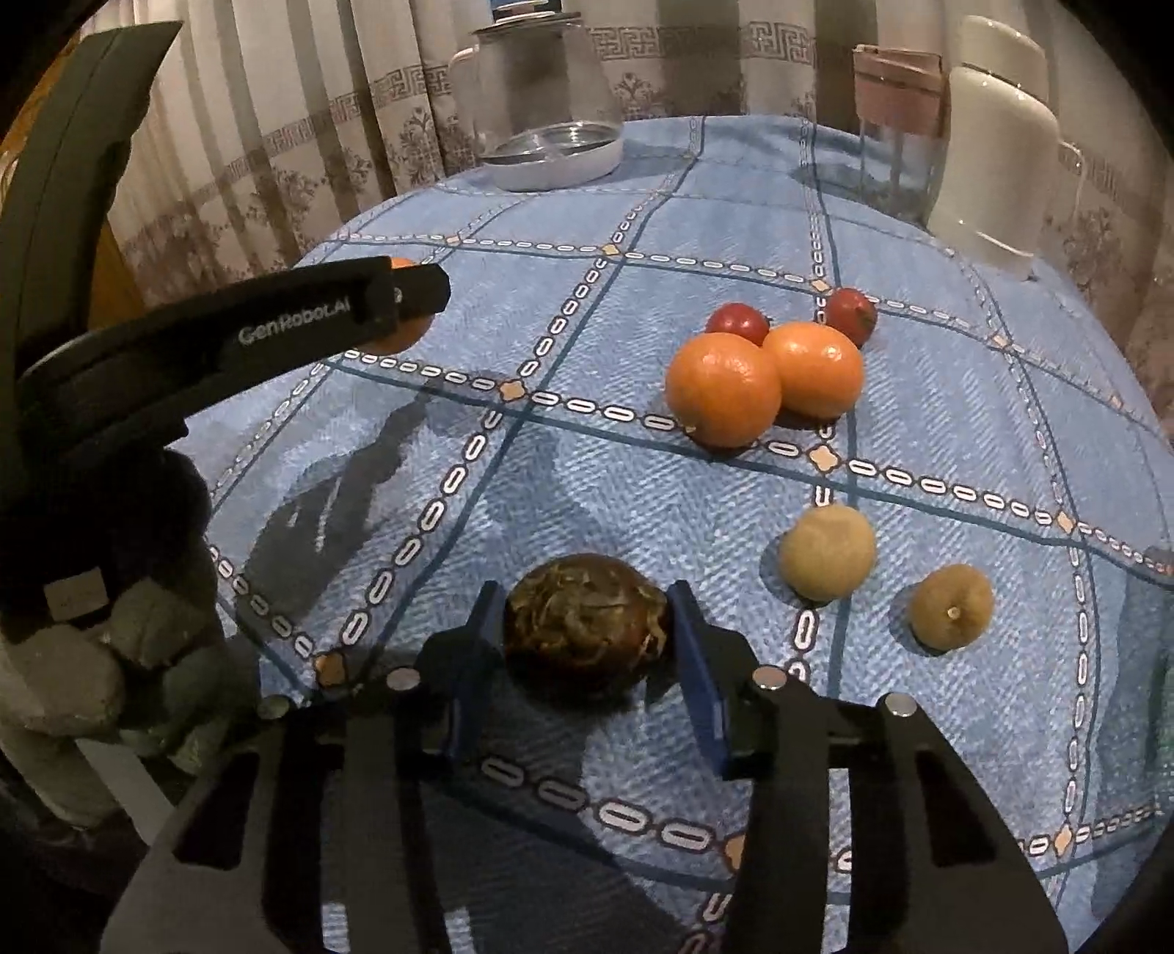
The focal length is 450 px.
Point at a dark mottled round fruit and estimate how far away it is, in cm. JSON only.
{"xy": [585, 621], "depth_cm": 10.1}
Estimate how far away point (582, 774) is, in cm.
9.3
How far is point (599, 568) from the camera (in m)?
0.11
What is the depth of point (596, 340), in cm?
20.2
